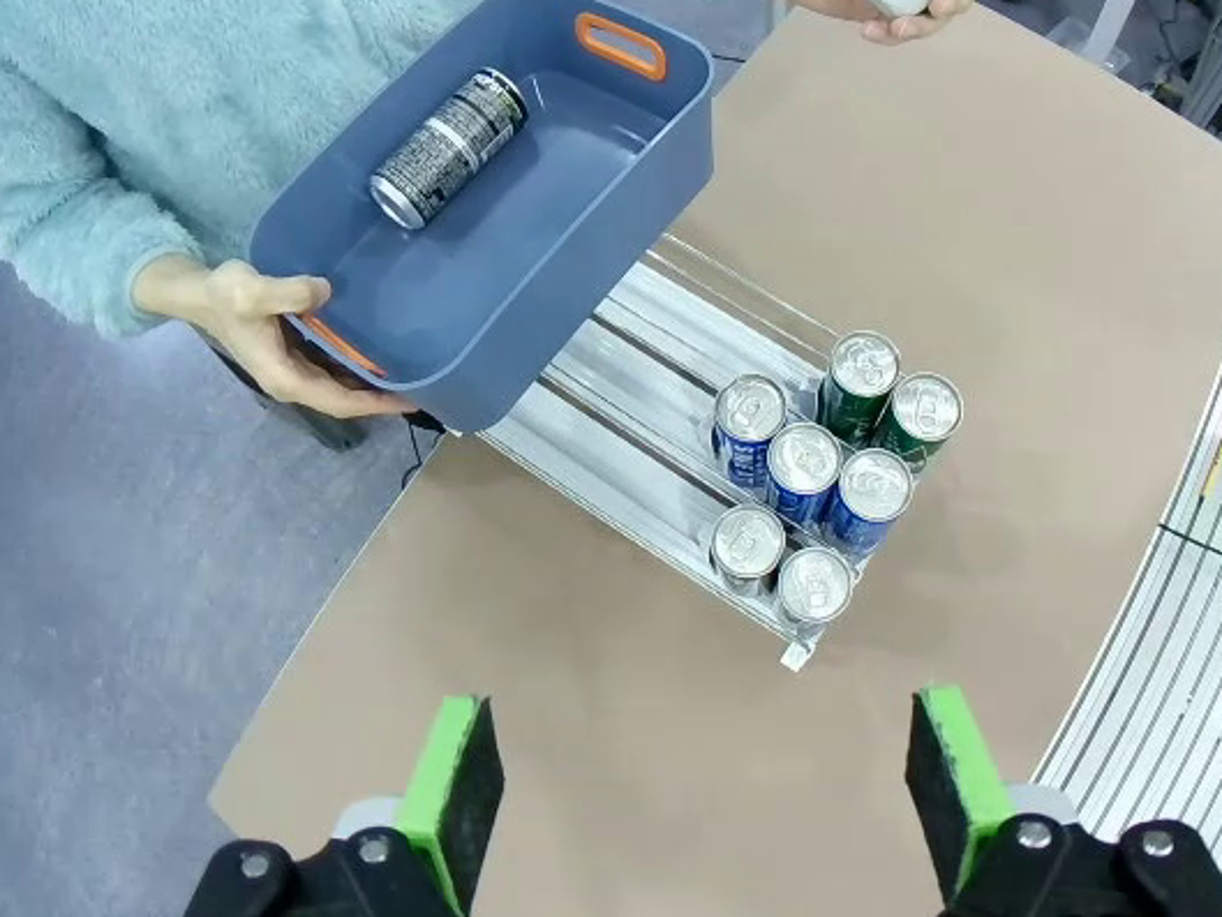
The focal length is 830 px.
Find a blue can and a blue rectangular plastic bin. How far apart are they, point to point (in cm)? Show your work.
Blue can: pixel (802, 453), depth ≈ 56.8 cm
Blue rectangular plastic bin: pixel (449, 315), depth ≈ 53.9 cm
Gap in the image plane ≈ 25.7 cm
Depth gap = 56.8 - 53.9 = 2.9 cm
Distance = √(gap in the image plane² + depth gap²) = √(25.7² + 2.9²) = 25.9 cm
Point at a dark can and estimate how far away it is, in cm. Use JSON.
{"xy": [483, 114], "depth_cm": 52.9}
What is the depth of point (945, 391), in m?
0.580
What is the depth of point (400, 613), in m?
0.688
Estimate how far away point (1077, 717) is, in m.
0.765
